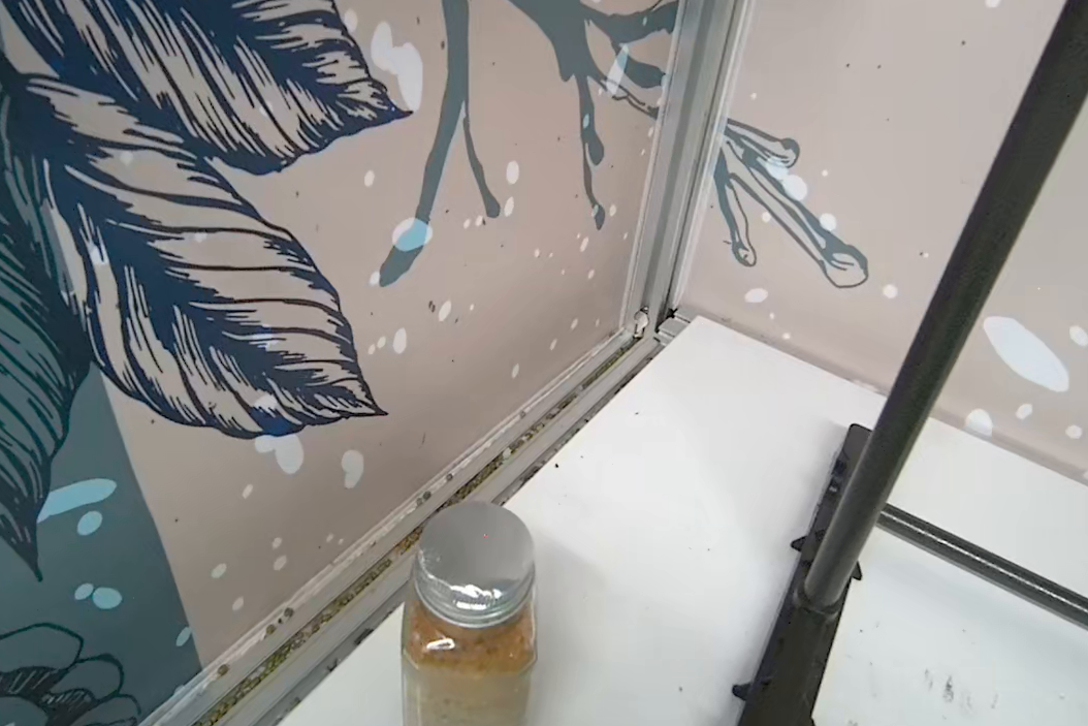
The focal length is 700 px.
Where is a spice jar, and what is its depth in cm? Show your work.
Location: (467, 658)
Opposite edges: (401, 642), (537, 642)
Size in pixels = 537 - 401 = 136 px
True size ≈ 4.9 cm
Depth = focal length * true size / size in pixels = 700 * 4.9 / 136 = 25.2 cm
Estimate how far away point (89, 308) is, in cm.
25.1
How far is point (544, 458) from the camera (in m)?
0.461
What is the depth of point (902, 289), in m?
0.530
